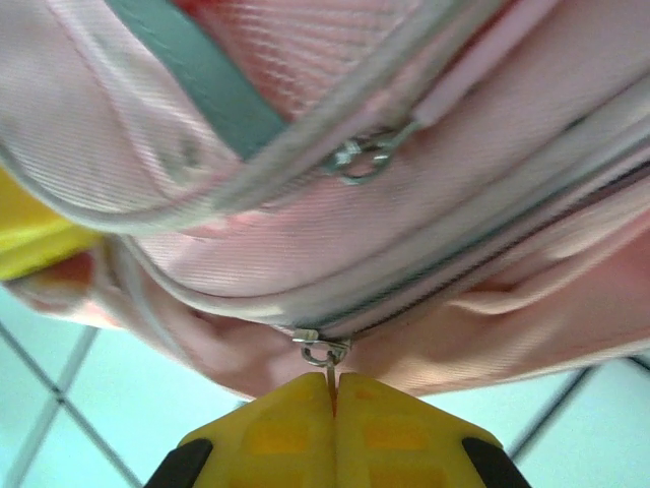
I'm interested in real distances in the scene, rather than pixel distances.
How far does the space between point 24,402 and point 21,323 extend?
49 mm

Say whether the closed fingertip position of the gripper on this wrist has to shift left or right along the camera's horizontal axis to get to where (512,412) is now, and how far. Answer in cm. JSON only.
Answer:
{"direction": "right", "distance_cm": 6.8}

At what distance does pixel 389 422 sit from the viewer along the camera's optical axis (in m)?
0.070

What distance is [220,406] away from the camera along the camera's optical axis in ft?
0.642

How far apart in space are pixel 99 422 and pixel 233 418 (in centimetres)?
20.4

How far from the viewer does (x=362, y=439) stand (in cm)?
6.3

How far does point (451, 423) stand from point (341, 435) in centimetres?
1.9

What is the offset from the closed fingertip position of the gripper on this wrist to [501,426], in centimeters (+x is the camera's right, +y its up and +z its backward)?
(6.5, -3.3, -5.8)

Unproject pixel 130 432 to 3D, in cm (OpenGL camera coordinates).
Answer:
(-10.6, -10.1, -21.7)

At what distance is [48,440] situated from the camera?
9.50 inches

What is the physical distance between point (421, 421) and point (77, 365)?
0.232 meters

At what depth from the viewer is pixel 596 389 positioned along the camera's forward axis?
5.50 inches

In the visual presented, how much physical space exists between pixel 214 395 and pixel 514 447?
0.134 m

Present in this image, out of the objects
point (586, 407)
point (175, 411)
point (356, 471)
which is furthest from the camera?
point (175, 411)

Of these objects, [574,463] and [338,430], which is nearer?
[338,430]

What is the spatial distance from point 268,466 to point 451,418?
3.2 cm

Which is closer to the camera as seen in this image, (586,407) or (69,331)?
(586,407)

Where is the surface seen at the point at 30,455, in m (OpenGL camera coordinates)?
(-0.182, -0.129, -0.247)

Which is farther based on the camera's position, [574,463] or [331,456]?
[574,463]

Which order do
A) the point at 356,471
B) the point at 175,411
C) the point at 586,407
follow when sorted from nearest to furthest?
1. the point at 356,471
2. the point at 586,407
3. the point at 175,411

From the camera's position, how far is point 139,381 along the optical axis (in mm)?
214

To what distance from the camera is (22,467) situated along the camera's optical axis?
0.250 metres

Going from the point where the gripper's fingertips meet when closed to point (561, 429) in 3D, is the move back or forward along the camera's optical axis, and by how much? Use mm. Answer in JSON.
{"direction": "forward", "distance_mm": 51}

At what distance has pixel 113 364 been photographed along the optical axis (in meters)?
0.221

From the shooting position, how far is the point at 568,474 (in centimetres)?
14.3

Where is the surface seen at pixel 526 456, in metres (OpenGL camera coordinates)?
(0.075, -0.078, -0.148)

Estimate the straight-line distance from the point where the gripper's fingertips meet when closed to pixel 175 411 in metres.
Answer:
0.147
